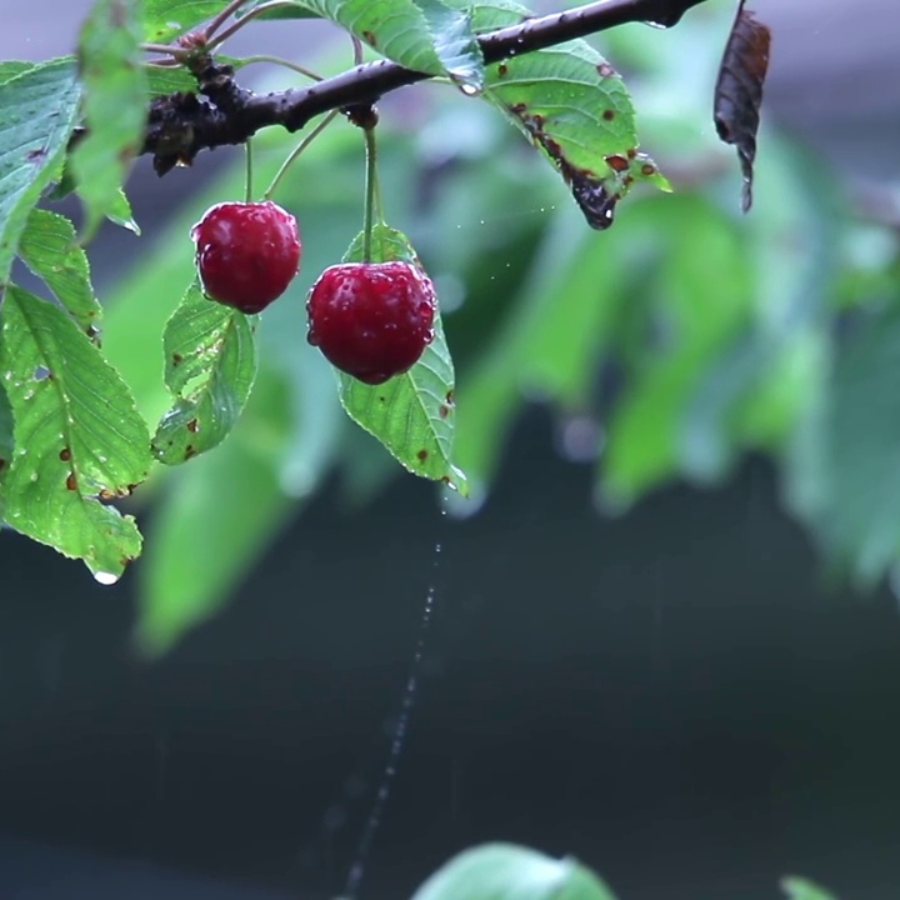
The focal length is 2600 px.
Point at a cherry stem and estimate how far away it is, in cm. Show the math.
Pixel: (370, 193)
Endpoints: (366, 265), (370, 126)
Size in the image = √((370 − 366)² + (265 − 126)²) = 139 px
Actual size ≈ 2.3 cm
Depth = focal length × actual size ÷ size in the image = 2600 × 2.3 ÷ 139 = 43.0 cm
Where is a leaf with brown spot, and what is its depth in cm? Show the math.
Pixel: (68, 438)
Endpoints: (35, 296), (103, 573)
Size in the image = √((103 − 35)² + (573 − 296)²) = 285 px
Actual size ≈ 4.5 cm
Depth = focal length × actual size ÷ size in the image = 2600 × 4.5 ÷ 285 = 41.1 cm
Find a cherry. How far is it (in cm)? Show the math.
Pixel: (371, 318)
Endpoints: (309, 324), (435, 311)
Size in the image = √((435 − 309)² + (324 − 311)²) = 127 px
Actual size ≈ 2.1 cm
Depth = focal length × actual size ÷ size in the image = 2600 × 2.1 ÷ 127 = 43.0 cm
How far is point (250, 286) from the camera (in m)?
0.423
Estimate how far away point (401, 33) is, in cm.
37.3
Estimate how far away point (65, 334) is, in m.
0.411
